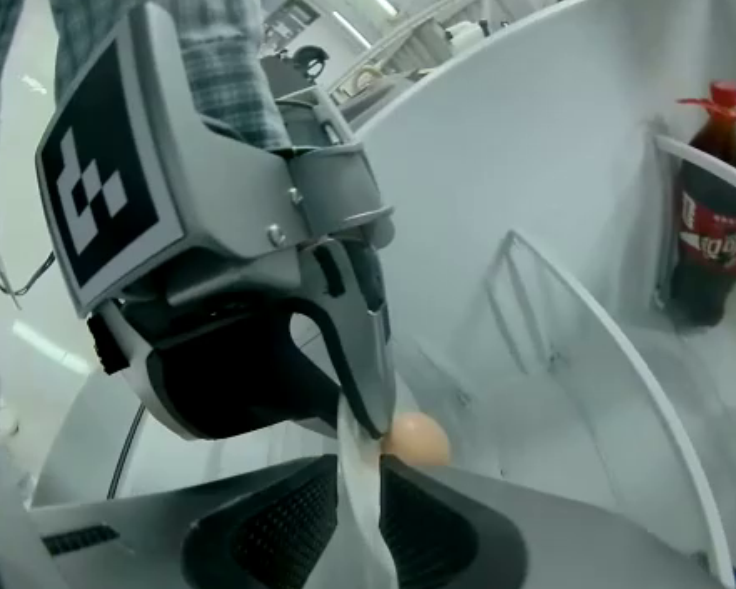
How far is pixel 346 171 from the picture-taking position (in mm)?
102

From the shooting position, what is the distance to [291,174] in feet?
0.305

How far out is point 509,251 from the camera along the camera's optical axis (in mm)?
240

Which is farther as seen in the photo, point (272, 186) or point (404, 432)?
point (404, 432)

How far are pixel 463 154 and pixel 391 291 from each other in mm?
140

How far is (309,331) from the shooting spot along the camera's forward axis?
26.5 cm

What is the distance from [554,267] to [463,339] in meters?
0.169

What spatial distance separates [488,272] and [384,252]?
0.113 m

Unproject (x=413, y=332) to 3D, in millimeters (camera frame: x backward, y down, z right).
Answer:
(-302, 46, 55)

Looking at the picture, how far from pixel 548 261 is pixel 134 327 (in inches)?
9.82

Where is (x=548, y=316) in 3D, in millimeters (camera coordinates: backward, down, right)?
(-299, 21, 239)

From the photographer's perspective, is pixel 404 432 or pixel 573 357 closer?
pixel 404 432

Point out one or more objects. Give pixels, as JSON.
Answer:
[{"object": "dark cola bottle", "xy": [701, 227]}]

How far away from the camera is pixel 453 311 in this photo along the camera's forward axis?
0.285 metres

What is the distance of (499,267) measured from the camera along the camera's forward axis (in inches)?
9.92

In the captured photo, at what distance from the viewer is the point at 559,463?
266mm

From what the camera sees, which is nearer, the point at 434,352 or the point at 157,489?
the point at 157,489

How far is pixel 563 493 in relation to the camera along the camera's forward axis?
235mm
